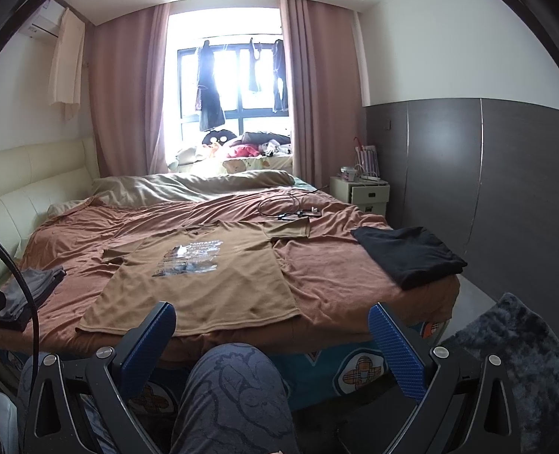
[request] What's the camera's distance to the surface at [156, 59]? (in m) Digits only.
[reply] 1.372
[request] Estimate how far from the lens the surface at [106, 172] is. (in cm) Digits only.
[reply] 162.5
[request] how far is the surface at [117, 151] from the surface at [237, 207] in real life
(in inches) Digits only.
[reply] 55.1
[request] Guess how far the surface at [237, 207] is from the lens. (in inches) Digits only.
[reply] 44.5
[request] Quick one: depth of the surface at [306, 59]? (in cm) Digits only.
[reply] 167.9
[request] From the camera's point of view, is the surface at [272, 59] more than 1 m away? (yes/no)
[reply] Yes
